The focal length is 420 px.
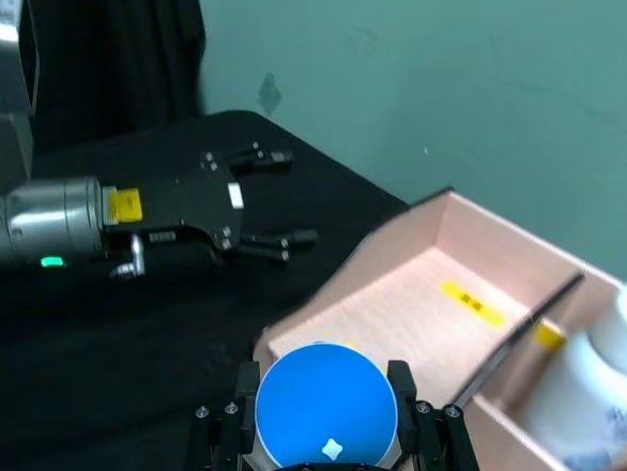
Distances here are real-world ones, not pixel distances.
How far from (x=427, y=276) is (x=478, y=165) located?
200mm

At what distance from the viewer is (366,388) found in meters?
0.141

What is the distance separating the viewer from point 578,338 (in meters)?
0.189

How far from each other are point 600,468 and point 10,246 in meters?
0.347

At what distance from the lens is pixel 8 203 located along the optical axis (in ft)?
0.838

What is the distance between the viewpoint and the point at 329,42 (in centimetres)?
57.9

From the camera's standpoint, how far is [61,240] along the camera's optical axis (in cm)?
26.7

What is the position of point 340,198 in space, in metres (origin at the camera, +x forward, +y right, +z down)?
(0.568, 0.036, -0.049)

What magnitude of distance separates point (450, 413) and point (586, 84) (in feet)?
1.133

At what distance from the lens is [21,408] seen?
315mm

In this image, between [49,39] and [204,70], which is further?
[204,70]

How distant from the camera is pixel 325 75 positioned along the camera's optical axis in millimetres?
607

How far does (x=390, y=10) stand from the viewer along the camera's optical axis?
1.587 ft

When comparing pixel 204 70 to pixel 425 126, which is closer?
pixel 425 126

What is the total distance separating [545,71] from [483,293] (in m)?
0.217

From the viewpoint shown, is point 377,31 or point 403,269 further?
point 377,31

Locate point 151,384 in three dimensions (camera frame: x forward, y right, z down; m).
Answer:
(0.336, -0.132, 0.122)

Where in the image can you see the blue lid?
(326, 405)
